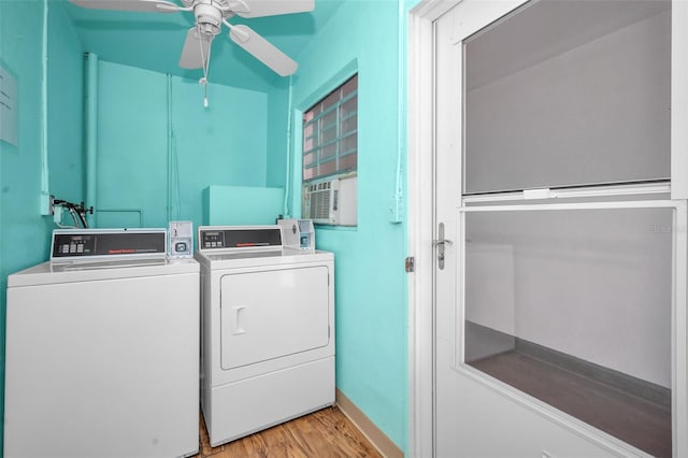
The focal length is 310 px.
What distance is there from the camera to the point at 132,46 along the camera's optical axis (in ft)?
8.15

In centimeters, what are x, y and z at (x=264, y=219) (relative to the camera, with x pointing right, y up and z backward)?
(-74, 9, -296)

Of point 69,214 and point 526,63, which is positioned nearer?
point 526,63

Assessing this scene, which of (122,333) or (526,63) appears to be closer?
(526,63)

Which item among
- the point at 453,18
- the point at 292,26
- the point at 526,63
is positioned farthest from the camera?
the point at 292,26

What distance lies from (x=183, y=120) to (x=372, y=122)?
85.5 inches

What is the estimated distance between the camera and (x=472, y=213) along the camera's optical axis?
1336 millimetres

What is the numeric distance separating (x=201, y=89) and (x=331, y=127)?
1577 mm

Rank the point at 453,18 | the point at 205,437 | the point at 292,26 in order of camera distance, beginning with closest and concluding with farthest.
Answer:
the point at 453,18, the point at 205,437, the point at 292,26

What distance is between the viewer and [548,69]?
1092mm

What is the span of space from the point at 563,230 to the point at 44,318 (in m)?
2.05

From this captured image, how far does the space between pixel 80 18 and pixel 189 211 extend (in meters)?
1.59

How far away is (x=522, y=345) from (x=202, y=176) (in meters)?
2.99

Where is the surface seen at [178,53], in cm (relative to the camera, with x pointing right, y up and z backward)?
(-137, 146, -261)

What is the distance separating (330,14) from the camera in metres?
2.10

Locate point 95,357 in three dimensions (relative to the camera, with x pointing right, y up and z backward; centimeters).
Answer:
(-111, -58, -141)

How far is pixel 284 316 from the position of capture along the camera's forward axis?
73.4 inches

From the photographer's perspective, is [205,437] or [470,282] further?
[205,437]

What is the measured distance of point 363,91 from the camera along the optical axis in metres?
1.81

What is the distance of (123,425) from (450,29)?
2.35 metres

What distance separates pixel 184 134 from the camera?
3.03 meters

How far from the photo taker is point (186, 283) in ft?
5.22

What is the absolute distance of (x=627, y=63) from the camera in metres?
0.90
